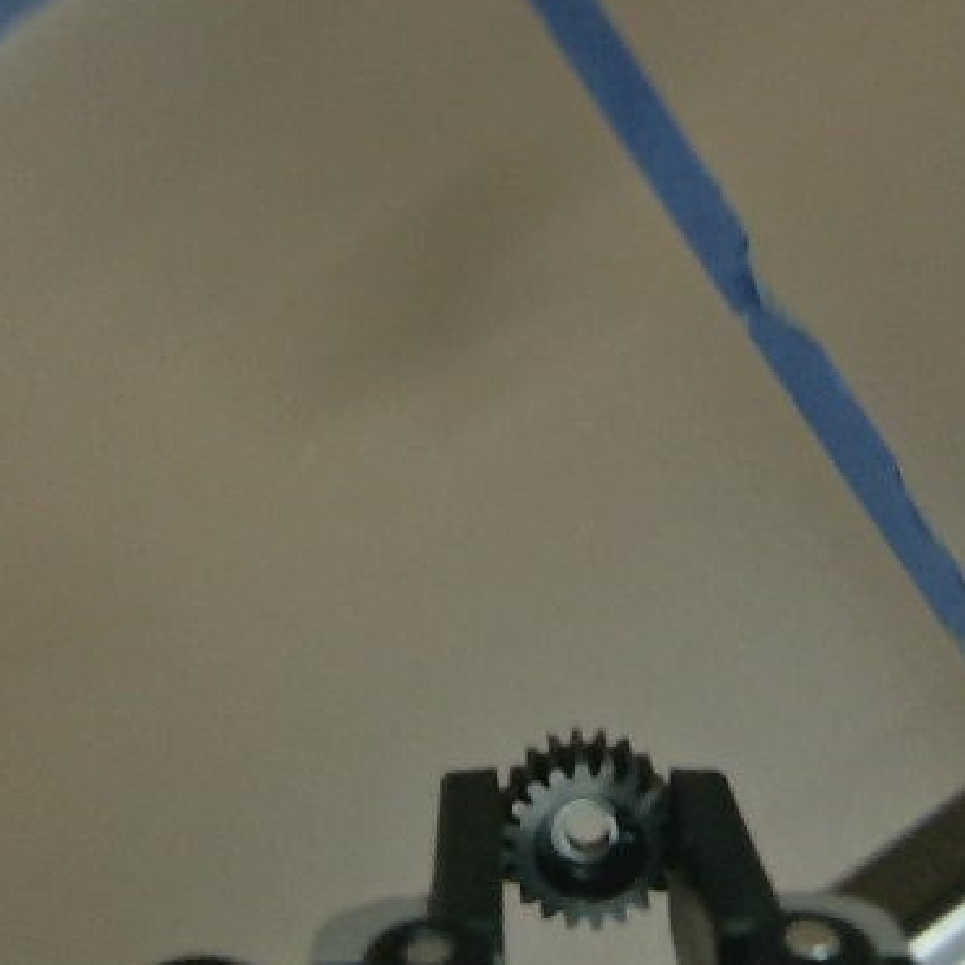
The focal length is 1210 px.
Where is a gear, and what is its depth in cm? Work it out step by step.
Location: (583, 797)
Opposite edges: (585, 740), (585, 919)
Span in pixels = 919 − 740 = 179 px
Real span ≈ 1.9 cm
Distance from the camera = focal length × real span / span in pixels = 1210 × 1.9 / 179 = 12.8 cm
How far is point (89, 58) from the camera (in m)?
0.206
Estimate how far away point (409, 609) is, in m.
0.228
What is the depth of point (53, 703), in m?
0.226
